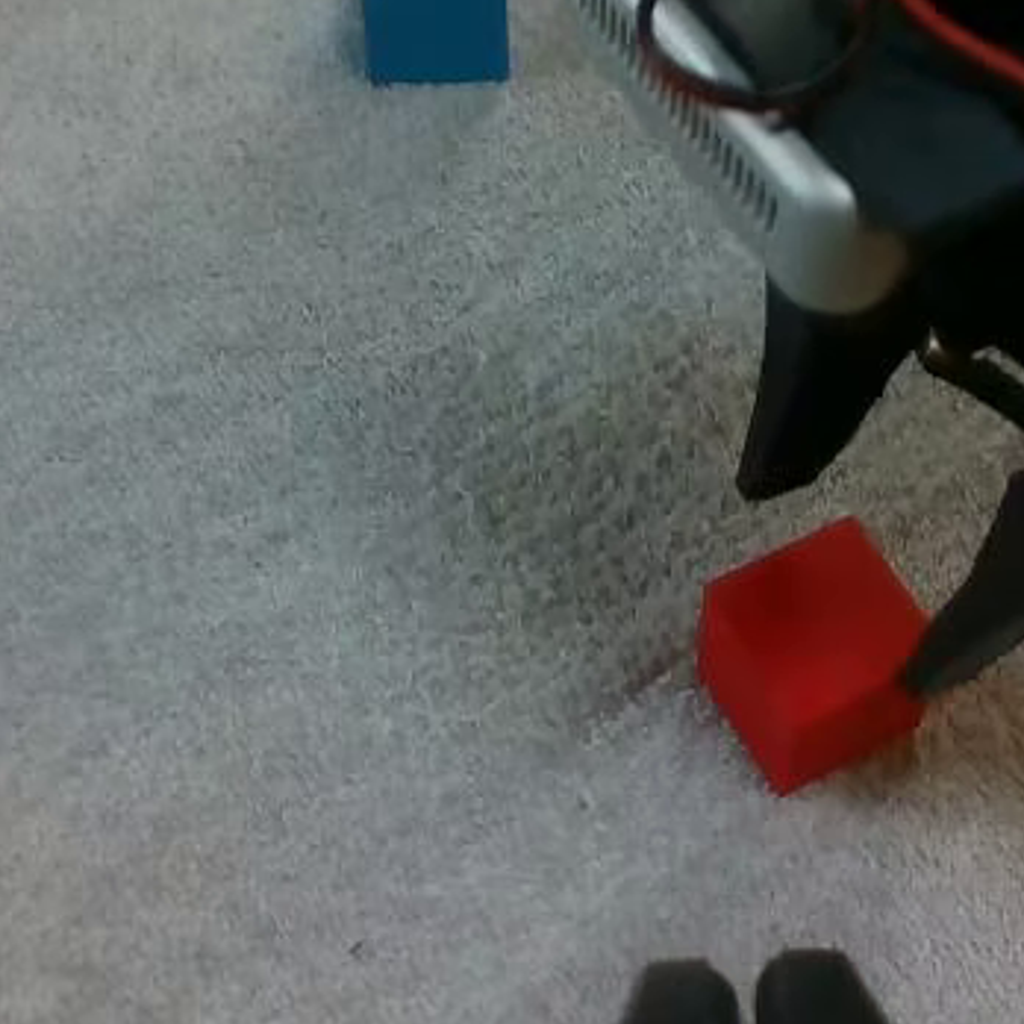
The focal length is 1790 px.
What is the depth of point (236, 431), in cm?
45.9
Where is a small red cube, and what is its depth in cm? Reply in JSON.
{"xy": [810, 631], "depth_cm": 39.0}
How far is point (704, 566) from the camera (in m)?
0.443
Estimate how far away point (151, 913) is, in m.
0.395
